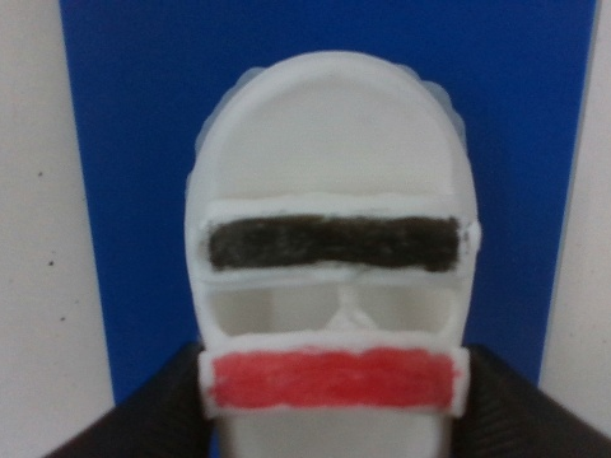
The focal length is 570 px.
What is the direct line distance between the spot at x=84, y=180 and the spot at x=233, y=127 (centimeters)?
3.6 centimeters.
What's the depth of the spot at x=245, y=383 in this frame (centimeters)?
8.8 centimeters.
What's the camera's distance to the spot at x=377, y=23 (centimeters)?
10.5 centimeters.
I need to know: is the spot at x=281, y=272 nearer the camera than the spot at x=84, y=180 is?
Yes.
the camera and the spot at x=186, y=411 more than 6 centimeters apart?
Yes.
